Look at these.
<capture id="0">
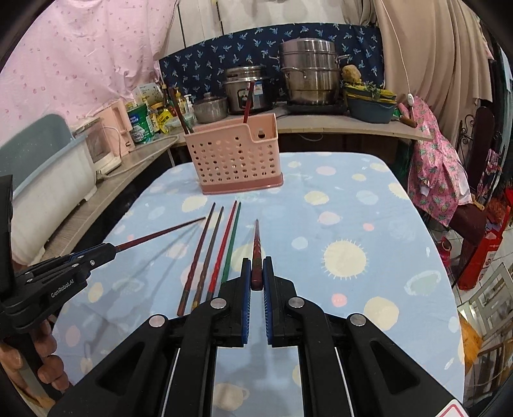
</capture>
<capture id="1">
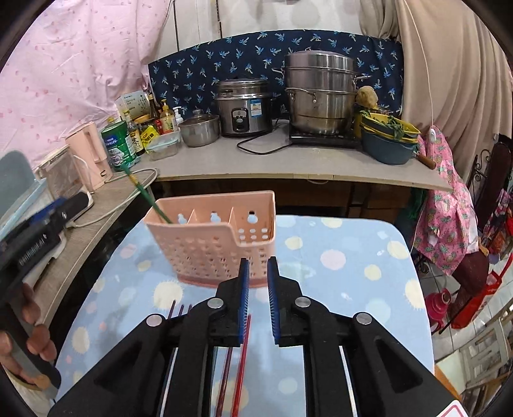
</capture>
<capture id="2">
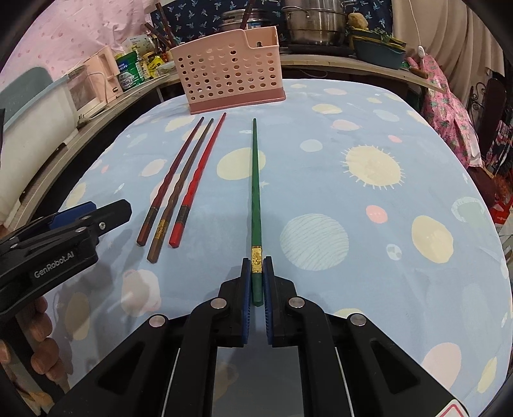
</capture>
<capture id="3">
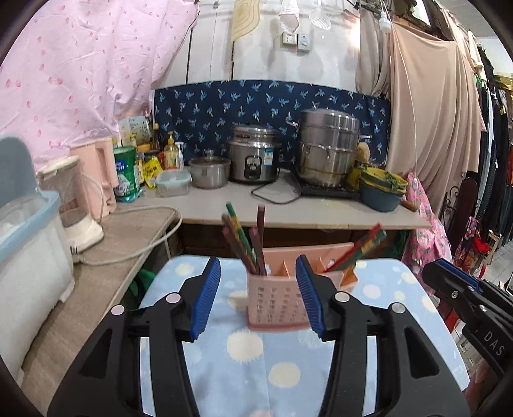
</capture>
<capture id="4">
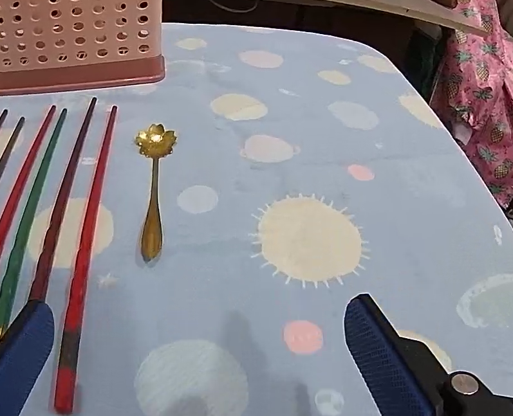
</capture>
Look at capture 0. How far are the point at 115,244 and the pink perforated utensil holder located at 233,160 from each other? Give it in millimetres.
318 mm
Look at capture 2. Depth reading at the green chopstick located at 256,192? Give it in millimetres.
168 mm
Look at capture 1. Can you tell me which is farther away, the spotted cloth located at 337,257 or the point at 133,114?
the point at 133,114
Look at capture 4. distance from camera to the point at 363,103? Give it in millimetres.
363 mm
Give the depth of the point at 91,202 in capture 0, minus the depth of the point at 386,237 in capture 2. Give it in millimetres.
274 mm
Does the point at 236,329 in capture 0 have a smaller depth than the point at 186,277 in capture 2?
yes
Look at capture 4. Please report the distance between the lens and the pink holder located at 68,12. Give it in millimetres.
282 mm
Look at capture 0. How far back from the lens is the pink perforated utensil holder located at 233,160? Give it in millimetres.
387 mm
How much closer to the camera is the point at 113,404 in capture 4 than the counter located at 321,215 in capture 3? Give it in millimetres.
519 mm
